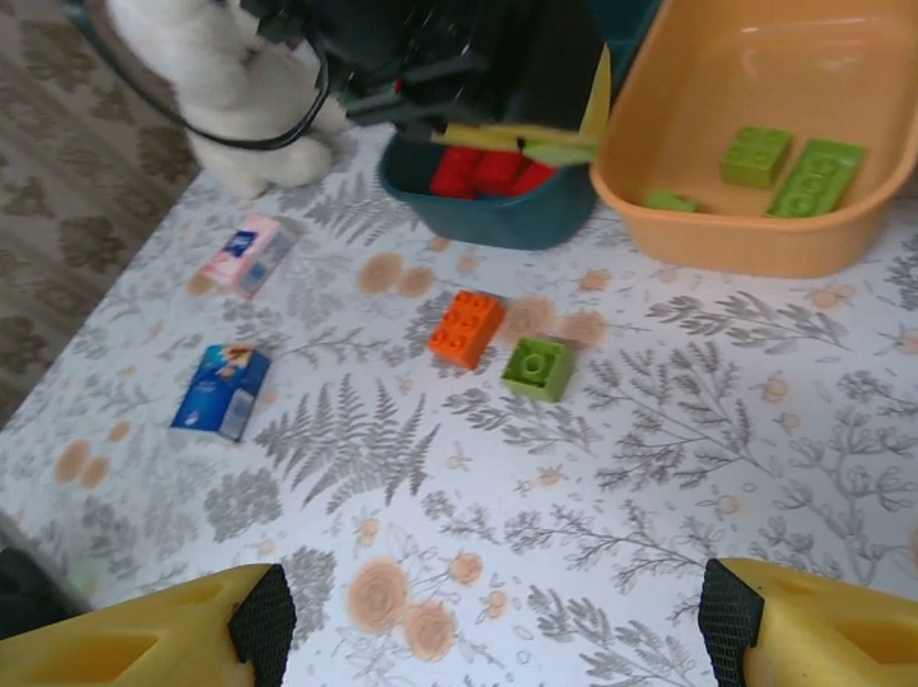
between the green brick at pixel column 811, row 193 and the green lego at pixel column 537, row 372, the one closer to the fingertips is the green lego.
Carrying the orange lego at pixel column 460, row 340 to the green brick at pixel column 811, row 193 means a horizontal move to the right in the frame.
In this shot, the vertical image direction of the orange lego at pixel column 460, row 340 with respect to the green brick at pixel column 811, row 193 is down.
